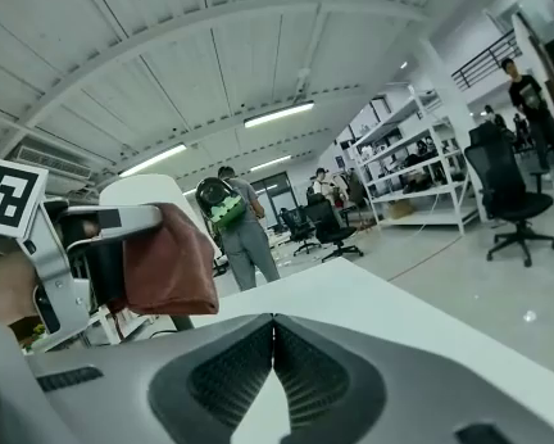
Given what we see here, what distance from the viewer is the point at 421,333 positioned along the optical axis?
0.243 metres

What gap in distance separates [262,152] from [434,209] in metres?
4.161

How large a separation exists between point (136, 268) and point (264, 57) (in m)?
2.826

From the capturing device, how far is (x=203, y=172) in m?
5.087

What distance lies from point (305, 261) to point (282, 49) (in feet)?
11.051

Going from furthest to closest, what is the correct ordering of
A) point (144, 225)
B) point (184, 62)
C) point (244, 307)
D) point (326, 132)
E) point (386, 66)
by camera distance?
point (326, 132), point (386, 66), point (184, 62), point (244, 307), point (144, 225)

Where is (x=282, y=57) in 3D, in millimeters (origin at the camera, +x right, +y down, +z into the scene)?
(85, -2174, 2108)

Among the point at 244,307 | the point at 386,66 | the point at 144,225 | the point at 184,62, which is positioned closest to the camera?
the point at 144,225

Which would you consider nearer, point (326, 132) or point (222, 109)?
point (222, 109)

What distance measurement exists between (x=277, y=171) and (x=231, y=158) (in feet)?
4.267

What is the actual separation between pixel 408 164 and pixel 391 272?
194.1 centimetres

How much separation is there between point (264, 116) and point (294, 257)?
279.6cm

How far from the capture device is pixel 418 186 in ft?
9.182

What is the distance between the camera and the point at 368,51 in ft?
7.551

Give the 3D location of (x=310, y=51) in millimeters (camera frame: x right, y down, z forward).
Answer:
(431, -2109, 1940)

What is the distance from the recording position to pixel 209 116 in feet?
9.484

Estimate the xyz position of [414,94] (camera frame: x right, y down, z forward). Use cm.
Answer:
(175.8, -162.0, 190.7)

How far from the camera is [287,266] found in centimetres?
368.6

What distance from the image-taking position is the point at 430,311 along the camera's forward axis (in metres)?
0.277

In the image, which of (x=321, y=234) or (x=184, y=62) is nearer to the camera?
(x=184, y=62)

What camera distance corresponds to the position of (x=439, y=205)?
284.8 cm

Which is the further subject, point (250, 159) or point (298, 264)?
point (250, 159)

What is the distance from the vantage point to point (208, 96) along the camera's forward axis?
242.7cm
